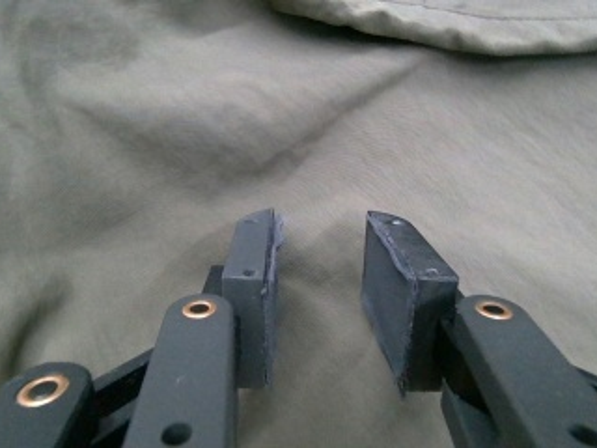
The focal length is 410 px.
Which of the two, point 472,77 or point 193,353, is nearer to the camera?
point 193,353

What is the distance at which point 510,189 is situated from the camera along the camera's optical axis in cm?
17.0

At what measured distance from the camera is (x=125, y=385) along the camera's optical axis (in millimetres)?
67

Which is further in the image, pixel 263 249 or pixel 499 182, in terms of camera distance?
pixel 499 182

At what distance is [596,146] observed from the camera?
0.174 m

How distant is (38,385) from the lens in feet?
0.185

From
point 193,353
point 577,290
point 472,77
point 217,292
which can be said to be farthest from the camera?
point 472,77

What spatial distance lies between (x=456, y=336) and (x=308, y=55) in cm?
15.6

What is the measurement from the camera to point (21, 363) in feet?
0.376

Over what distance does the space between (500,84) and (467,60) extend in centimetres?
1.9

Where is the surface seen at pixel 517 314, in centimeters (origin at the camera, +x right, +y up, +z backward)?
(3.8, -1.6, -7.1)

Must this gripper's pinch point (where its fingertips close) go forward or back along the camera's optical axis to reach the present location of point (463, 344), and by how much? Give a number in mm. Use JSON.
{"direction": "back", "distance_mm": 44}

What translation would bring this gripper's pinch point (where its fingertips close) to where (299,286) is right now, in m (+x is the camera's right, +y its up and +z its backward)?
(-0.006, -0.014, -0.025)

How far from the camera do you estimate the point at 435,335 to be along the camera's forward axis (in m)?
0.080

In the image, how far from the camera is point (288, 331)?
0.129 meters

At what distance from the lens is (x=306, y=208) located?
0.158m

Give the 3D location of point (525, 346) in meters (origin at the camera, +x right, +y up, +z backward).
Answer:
(0.035, -0.019, -0.064)

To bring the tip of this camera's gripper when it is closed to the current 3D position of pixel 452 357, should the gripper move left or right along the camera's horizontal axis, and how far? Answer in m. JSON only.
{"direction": "right", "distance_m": 0.022}

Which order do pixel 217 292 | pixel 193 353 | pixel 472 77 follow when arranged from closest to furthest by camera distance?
pixel 193 353 → pixel 217 292 → pixel 472 77

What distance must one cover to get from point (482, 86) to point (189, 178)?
141 mm

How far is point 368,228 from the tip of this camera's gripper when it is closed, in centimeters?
1.5

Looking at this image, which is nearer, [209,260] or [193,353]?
[193,353]

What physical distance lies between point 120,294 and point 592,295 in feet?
0.508

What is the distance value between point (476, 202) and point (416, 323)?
0.104 meters

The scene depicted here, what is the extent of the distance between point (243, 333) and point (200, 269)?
6.6 cm

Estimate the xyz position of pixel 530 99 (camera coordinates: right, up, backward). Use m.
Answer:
(0.106, 0.057, -0.188)

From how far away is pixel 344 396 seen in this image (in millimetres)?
115
